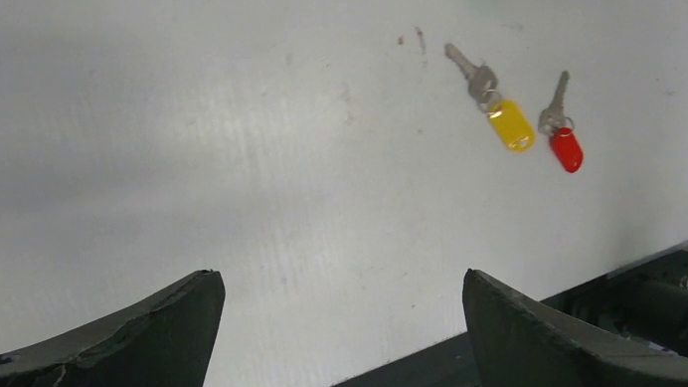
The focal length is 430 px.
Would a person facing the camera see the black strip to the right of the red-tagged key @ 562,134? yes
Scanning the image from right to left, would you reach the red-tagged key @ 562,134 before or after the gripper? before
